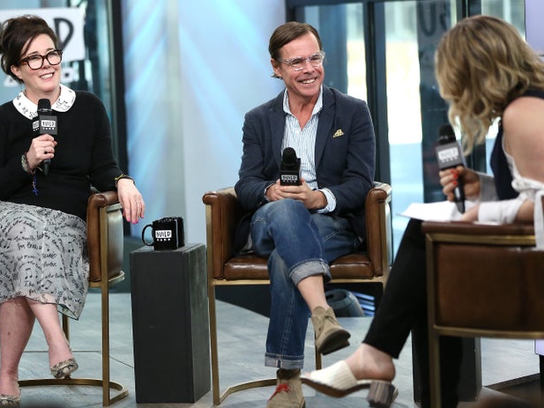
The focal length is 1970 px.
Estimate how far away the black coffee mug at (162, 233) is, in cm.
712.5
